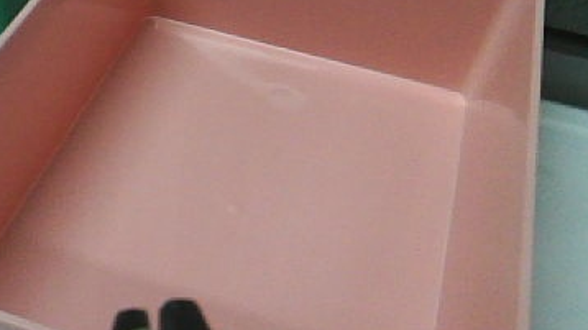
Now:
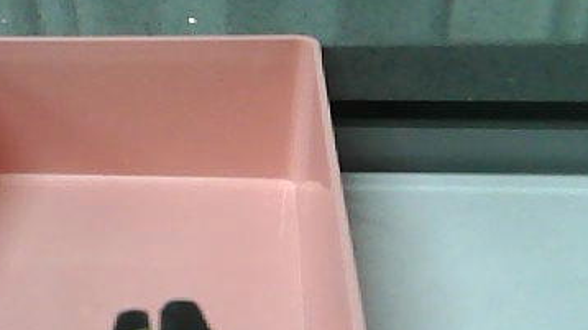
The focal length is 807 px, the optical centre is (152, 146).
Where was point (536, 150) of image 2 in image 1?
out of view
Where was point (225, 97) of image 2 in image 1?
out of view
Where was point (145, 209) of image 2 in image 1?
[302, 95]
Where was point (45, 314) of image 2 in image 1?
[188, 200]
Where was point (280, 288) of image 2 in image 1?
[423, 226]
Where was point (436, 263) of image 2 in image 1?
out of view
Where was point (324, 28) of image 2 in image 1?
out of view
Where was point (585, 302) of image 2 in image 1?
out of view
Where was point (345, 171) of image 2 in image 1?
hidden
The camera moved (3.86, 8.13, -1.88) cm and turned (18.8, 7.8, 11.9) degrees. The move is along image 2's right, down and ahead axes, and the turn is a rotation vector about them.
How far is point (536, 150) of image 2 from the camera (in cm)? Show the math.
In image 1: out of view, so can't triangulate
Estimated depth ≈ 53.5 cm
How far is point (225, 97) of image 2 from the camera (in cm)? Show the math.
In image 1: out of view, so can't triangulate
Estimated depth ≈ 52.1 cm
